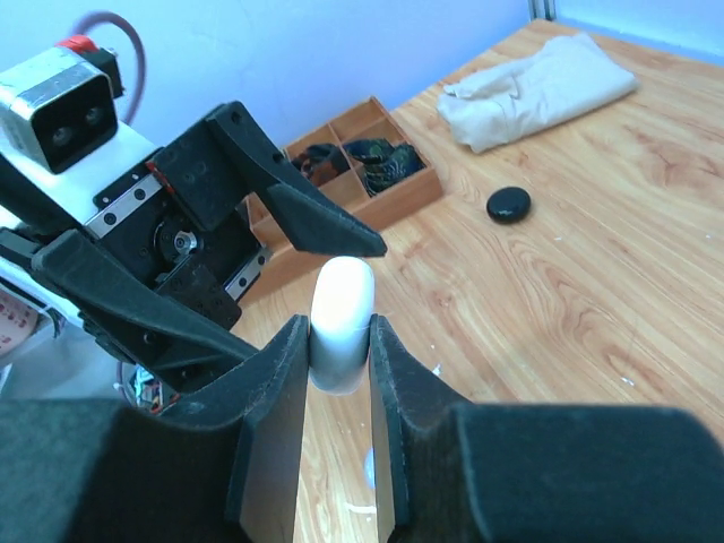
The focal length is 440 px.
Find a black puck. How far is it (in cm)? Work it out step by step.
Pixel: (509, 204)
Edges: (487, 205), (531, 205)
Size in the image = 531 - 487 = 44 px
True size ≈ 4.8 cm
Depth = focal length * true size / size in the image = 440 * 4.8 / 44 = 48.0 cm
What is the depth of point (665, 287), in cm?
38.2
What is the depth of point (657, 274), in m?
0.392
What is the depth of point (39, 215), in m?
0.240
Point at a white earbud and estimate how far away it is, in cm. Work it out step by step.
Pixel: (343, 304)
Edges: (332, 394), (348, 257)
Size in the image = sqrt((348 - 332)^2 + (394 - 257)^2) = 138 px
True size ≈ 4.6 cm
Depth = focal length * true size / size in the image = 440 * 4.6 / 138 = 14.7 cm
